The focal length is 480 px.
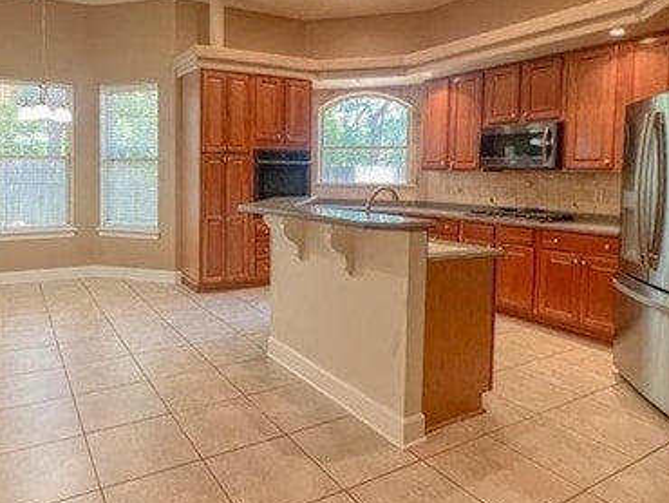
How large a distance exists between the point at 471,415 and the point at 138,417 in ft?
6.10

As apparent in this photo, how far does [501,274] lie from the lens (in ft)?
16.3

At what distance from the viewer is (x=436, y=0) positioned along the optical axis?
568cm

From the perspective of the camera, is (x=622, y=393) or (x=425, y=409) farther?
(x=622, y=393)

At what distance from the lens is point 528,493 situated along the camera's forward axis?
2392 millimetres

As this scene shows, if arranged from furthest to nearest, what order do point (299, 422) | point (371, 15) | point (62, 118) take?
point (371, 15) > point (62, 118) > point (299, 422)

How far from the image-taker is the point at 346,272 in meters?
2.89

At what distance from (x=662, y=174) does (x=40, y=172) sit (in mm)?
5781

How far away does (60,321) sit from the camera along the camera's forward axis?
4071 mm

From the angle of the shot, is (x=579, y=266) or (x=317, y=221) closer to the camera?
(x=317, y=221)

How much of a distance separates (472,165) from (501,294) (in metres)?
1.39

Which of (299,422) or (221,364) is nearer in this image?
(299,422)

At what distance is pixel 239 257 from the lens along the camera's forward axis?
5434mm

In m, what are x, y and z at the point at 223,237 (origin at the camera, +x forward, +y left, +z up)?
(5.26, 1.27, 0.16)

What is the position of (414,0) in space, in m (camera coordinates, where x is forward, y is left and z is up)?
(5.65, -0.91, 2.97)

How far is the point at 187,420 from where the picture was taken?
8.74 ft

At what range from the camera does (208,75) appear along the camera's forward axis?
485cm

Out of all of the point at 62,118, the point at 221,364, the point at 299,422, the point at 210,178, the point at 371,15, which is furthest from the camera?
the point at 371,15

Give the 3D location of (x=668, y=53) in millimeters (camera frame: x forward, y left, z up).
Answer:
(4079, -2486, 1552)

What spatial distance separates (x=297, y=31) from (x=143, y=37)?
6.53ft

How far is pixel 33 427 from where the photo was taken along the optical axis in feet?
8.04

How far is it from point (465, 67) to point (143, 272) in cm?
433

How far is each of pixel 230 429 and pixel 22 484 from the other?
100cm
